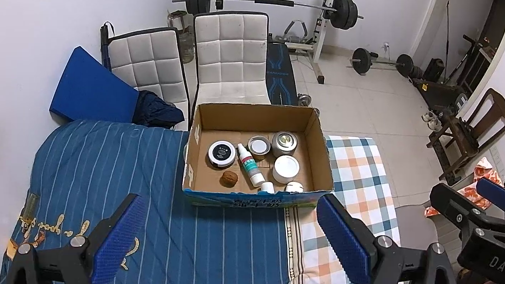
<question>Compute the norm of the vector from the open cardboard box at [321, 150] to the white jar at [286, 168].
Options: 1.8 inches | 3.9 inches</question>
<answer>3.9 inches</answer>
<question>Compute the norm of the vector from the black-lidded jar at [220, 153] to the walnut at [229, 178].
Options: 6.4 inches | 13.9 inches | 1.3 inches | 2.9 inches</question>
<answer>2.9 inches</answer>
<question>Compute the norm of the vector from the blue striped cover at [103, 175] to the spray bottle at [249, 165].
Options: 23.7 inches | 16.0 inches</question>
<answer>16.0 inches</answer>
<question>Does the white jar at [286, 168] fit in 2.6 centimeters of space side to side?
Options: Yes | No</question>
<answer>No</answer>
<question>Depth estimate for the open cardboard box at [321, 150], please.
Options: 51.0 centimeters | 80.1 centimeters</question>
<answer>51.0 centimeters</answer>
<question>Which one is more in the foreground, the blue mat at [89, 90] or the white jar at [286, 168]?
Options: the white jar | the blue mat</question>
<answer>the white jar</answer>
